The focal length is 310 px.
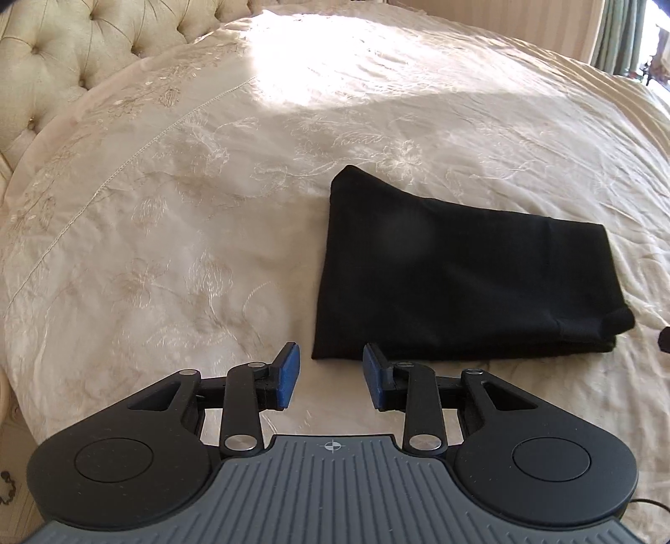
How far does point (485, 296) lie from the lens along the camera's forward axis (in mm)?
255

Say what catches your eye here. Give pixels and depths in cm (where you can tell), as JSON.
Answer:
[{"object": "cream bedspread", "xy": [176, 218], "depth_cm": 33.4}, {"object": "tufted cream headboard", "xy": [63, 55]}, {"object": "black pants", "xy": [452, 275], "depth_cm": 27.0}]

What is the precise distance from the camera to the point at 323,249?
1.045 ft

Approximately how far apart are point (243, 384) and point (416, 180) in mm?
340

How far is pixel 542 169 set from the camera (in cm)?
38.5

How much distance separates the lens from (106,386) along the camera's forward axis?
0.749 ft

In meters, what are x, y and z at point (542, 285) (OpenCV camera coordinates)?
(0.209, 0.004, 0.262)

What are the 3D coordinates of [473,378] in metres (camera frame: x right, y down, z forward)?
(0.045, 0.031, 0.089)

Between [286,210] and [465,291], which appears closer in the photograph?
[465,291]

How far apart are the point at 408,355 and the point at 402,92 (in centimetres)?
50.0

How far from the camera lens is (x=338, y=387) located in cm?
24.6

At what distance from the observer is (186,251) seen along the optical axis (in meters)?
0.32

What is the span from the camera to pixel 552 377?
0.23 metres

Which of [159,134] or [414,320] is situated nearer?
[414,320]

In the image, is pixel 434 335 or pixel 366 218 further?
pixel 366 218

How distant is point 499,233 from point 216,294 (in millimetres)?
298

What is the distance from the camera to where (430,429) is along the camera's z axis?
66 mm

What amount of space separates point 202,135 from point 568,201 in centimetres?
54.5
